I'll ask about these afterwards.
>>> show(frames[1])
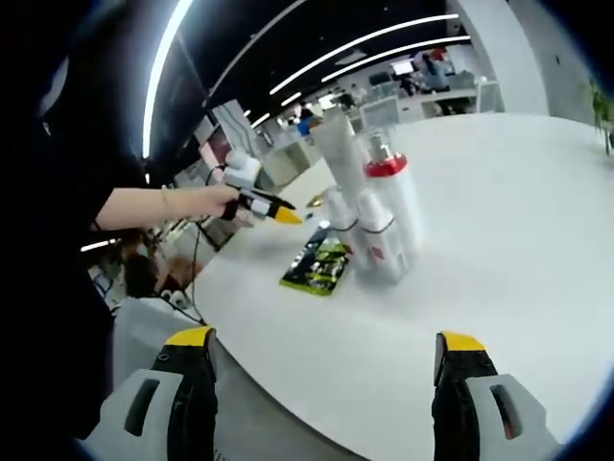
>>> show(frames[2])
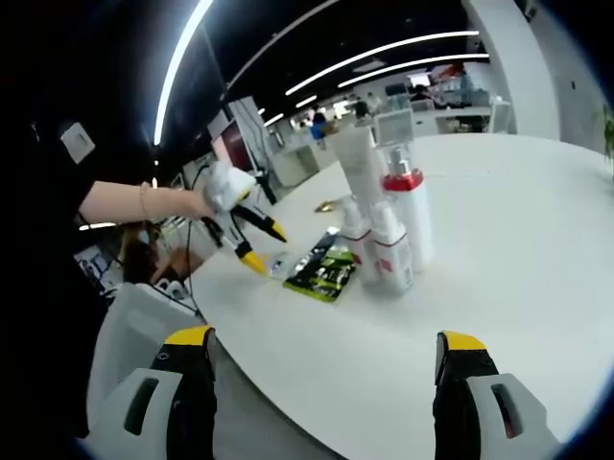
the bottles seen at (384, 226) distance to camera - 181 millimeters.
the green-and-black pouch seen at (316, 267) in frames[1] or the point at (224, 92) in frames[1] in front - The green-and-black pouch seen at (316, 267) in frames[1].
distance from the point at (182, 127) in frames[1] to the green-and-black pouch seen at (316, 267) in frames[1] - 807 millimeters.
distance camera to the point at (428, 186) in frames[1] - 350 millimeters.
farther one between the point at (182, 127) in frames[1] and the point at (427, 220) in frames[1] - The point at (182, 127) in frames[1].
